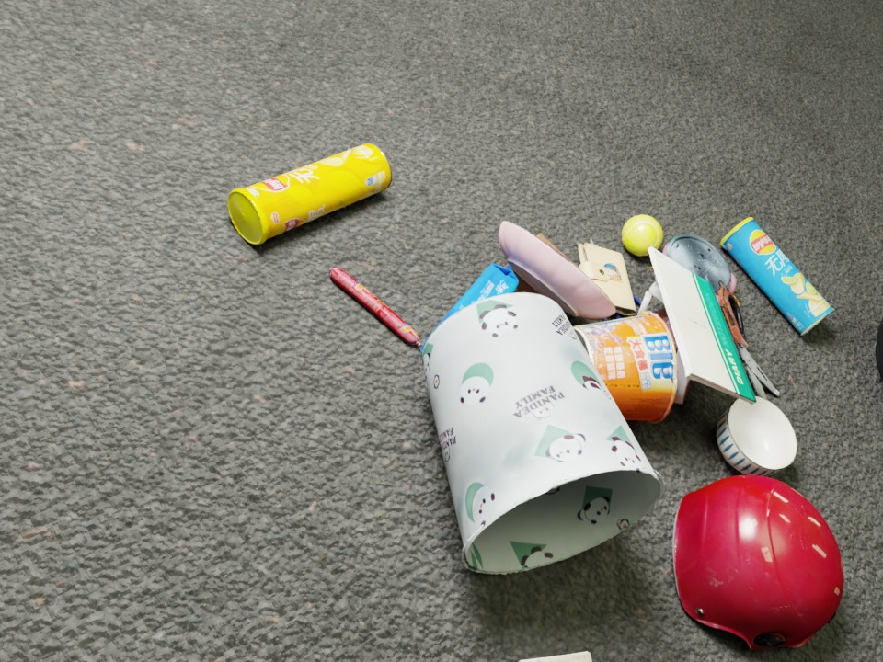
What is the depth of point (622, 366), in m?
1.052
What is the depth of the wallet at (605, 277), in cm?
125.7
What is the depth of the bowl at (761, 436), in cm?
119.0
